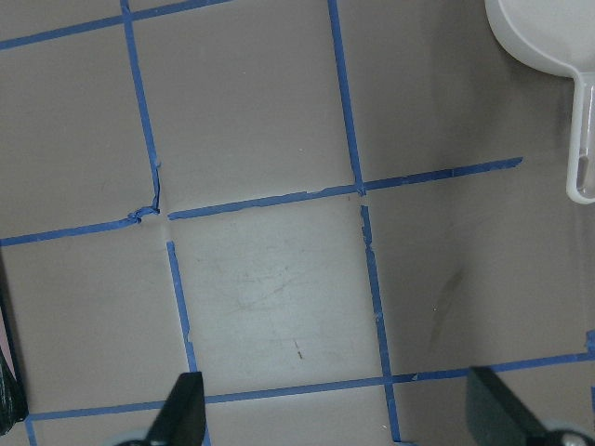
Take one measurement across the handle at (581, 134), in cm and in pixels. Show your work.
True span ≈ 13.0 cm
Edge pixels: (581, 73), (581, 203)
Span in the image = 203 - 73 = 130 px
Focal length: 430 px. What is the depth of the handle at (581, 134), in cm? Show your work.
Distance from the camera = focal length * true span / span in the image = 430 * 13.0 / 130 = 43.0 cm
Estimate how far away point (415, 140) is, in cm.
49.4
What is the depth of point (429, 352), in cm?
52.0
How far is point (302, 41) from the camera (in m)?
0.492
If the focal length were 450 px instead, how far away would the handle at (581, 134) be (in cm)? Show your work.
Distance from the camera = focal length * true span / span in the image = 450 * 13.0 / 130 = 45.0 cm
